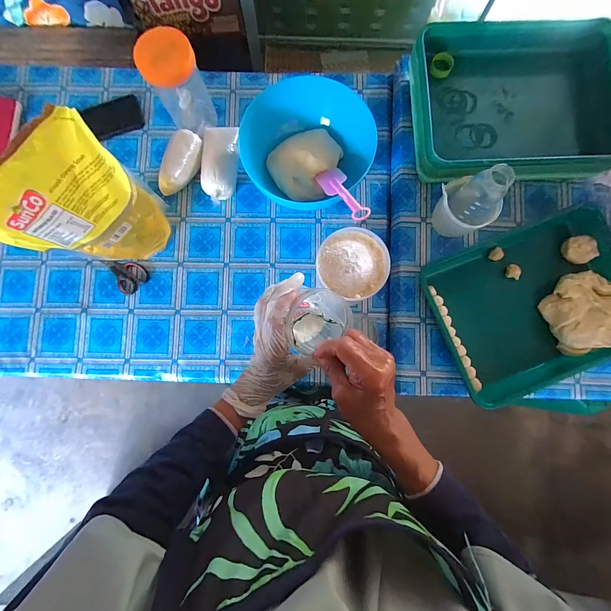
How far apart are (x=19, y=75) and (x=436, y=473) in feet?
3.561

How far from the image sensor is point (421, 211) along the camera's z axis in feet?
1.887

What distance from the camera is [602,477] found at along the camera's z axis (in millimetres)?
1097

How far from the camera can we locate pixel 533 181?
57.3 cm

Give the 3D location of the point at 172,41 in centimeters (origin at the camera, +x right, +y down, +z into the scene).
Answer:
(-21.7, -42.9, 47.6)

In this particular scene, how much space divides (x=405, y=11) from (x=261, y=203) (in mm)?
1003

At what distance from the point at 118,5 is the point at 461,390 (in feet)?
4.684

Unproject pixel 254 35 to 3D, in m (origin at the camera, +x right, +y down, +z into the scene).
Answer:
(-0.161, -0.851, 0.922)

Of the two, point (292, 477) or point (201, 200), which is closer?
point (292, 477)

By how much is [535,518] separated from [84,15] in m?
2.332

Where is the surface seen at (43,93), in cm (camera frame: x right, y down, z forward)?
(-56.7, -45.8, 63.3)

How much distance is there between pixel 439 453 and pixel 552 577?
491 millimetres

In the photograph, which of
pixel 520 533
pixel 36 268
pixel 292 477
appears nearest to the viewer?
pixel 292 477

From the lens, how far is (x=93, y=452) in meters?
1.260

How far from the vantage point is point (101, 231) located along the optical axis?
0.470m

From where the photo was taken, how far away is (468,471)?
1.289m

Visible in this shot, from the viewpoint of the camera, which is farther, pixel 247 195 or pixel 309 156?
pixel 247 195

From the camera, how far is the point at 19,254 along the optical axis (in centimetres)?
57.3

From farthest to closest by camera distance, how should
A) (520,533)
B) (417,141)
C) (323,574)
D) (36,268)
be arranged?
1. (520,533)
2. (36,268)
3. (417,141)
4. (323,574)

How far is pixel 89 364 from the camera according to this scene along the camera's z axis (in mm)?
577

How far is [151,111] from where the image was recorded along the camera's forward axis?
62.4 cm

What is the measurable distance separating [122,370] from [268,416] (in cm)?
31.3
